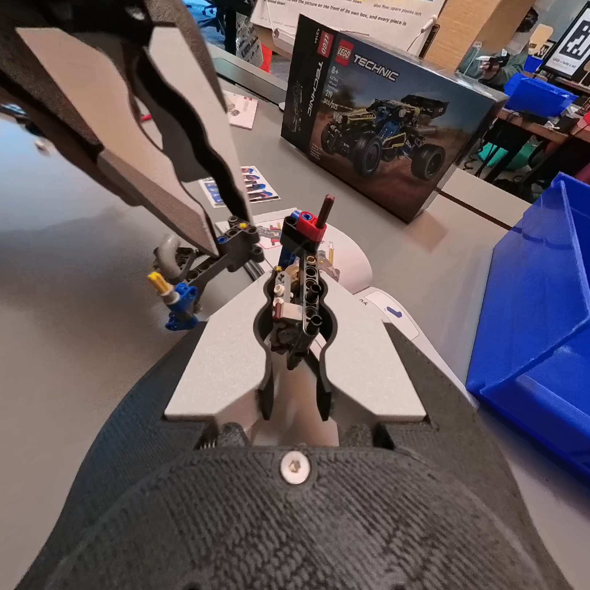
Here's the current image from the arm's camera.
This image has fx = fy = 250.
What depth would a depth sensor at the camera report for the spot at pixel column 78, row 16? Reply in plain English.
Answer: The depth is 10.2 cm.
Depth of the spot at pixel column 156, row 84 from the viewer? Reply in plain English.
Answer: Roughly 12.1 cm from the viewpoint.
What's the z-distance of the spot at pixel column 43, row 544 from the camera? Reply in plain English.
Answer: Close to 10.8 cm.
am i right that the spot at pixel column 76, row 125 is further from camera than the spot at pixel column 453, row 239
(yes/no)
Answer: No.
Please determine whether the spot at pixel column 551, row 34 is closer to the camera than the spot at pixel column 383, row 129. (yes/no)
Answer: No.
Estimate how far the spot at pixel column 43, row 544 lies from the spot at pixel column 156, row 84 in the physical scene. Reply in plain English.
Answer: Around 21.5 cm.
